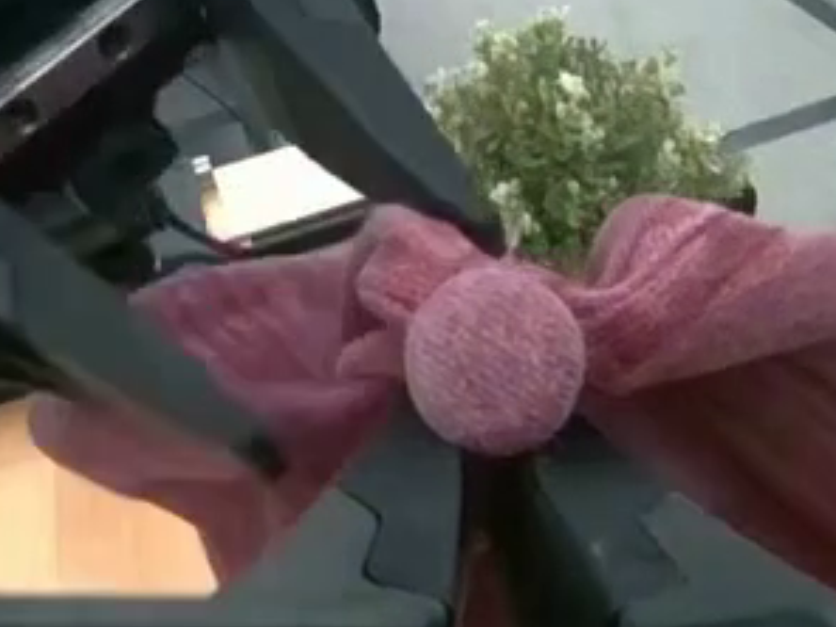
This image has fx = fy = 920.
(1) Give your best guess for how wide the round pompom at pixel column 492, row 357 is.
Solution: Probably around 18 mm.
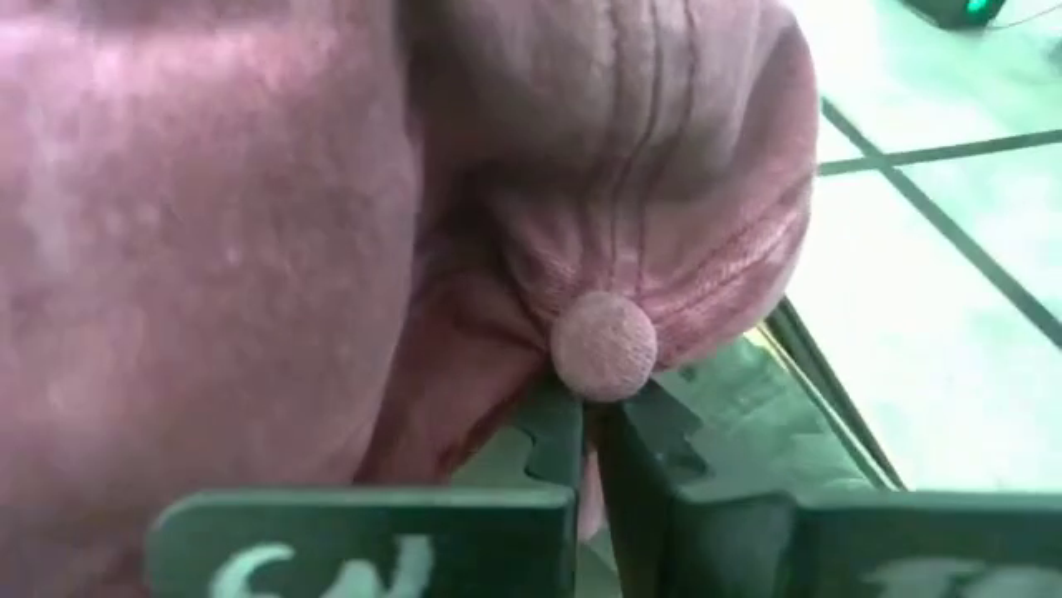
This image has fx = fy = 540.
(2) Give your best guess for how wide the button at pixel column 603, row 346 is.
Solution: Probably around 17 mm.
